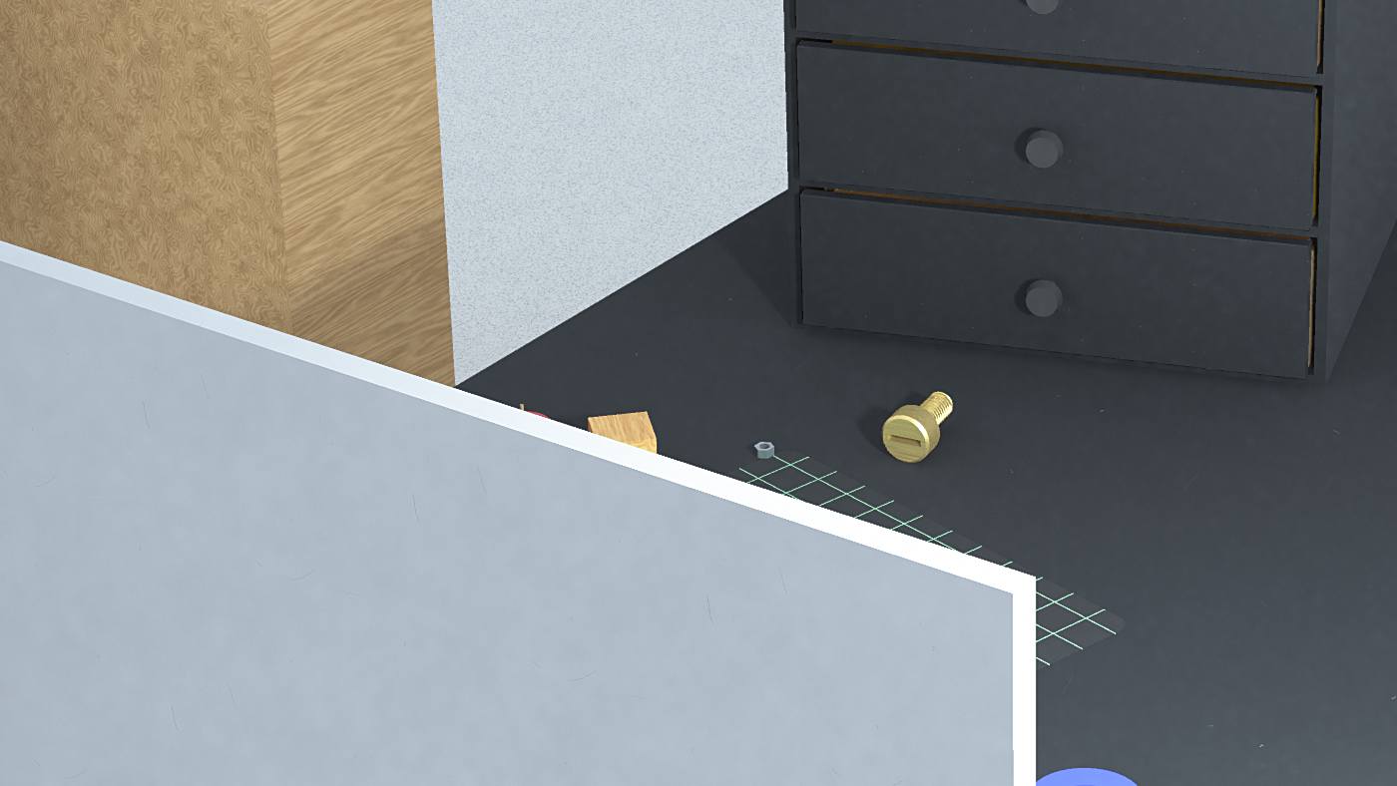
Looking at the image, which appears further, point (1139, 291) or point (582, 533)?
point (1139, 291)

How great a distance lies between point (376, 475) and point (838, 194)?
990mm

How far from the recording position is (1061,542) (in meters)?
3.329

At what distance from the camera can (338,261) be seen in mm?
4397

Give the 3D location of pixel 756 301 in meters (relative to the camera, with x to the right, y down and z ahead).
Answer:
(0.045, -0.070, 3.686)

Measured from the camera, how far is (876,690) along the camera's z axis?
2473 mm

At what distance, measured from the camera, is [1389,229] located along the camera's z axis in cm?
375.1

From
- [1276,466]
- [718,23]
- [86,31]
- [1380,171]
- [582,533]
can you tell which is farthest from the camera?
[718,23]

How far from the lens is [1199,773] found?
3.051 metres

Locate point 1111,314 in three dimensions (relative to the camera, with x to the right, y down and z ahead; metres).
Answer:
(0.306, -0.058, 3.541)

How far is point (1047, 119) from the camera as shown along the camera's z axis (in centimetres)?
348.5

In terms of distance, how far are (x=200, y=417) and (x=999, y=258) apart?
979 millimetres

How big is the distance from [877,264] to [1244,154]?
0.302m

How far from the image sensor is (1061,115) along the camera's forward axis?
3480 mm

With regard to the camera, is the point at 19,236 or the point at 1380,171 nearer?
the point at 1380,171

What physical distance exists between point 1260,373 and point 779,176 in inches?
91.72

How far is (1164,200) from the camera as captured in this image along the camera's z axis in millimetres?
3486

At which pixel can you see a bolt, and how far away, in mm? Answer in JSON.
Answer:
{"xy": [916, 428], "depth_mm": 3422}
